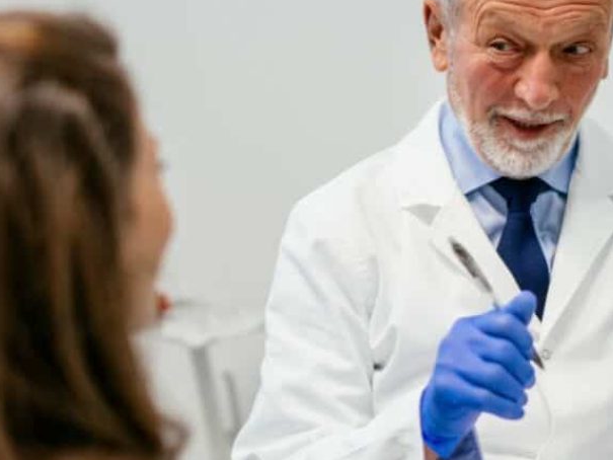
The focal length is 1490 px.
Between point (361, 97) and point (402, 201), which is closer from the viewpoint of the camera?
point (402, 201)

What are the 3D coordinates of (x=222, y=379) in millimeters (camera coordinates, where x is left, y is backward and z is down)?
(146, -2596, 260)

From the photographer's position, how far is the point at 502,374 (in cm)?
140

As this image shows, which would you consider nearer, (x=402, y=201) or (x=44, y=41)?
(x=44, y=41)

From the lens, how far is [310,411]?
1562 millimetres

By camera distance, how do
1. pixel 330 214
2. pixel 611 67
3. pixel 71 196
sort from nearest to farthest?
pixel 71 196 → pixel 330 214 → pixel 611 67

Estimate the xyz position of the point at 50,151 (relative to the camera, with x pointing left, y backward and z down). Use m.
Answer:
(0.13, -0.73, -0.04)

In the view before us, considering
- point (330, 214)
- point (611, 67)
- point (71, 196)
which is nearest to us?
point (71, 196)

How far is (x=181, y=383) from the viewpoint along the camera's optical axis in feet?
8.55

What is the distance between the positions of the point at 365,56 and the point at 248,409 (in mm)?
643

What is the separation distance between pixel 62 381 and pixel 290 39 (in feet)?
5.99

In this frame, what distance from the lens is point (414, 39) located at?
8.12 ft

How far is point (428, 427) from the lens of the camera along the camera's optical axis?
57.6 inches

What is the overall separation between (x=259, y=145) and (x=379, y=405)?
103 cm

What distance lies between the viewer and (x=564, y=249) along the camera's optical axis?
5.40 feet

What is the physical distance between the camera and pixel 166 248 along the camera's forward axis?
0.86 metres

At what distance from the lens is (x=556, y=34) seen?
5.27 ft

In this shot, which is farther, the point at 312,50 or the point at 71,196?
the point at 312,50

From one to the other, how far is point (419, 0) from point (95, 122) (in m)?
1.78

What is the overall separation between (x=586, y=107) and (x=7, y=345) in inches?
41.7

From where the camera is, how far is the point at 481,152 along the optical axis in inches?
65.4

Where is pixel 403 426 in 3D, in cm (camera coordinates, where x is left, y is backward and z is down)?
(-9, -146, 19)

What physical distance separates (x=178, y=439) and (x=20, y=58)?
227 mm
